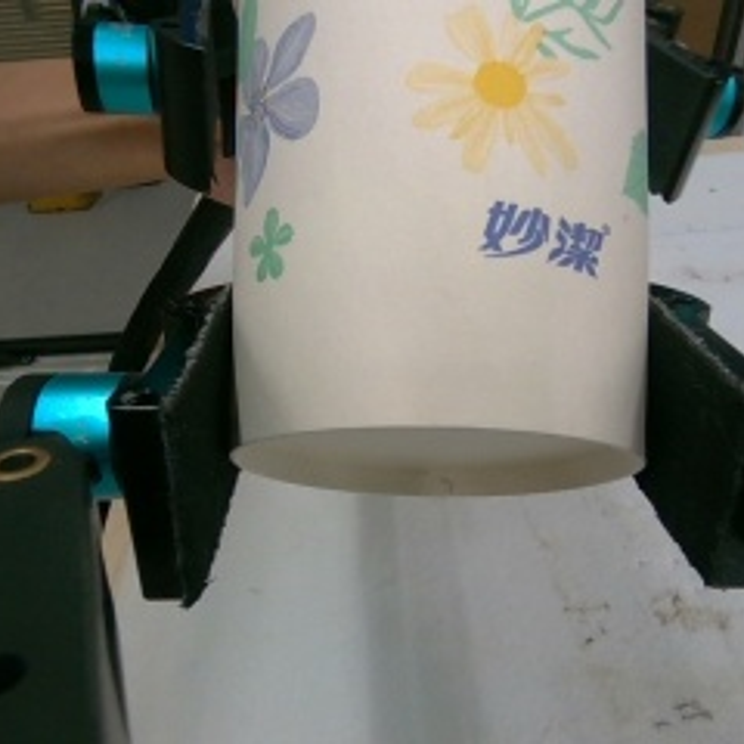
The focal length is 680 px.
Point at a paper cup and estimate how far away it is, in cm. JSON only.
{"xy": [441, 271], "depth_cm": 7.7}
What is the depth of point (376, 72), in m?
0.08
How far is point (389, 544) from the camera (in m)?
0.23
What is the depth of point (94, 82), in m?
0.14
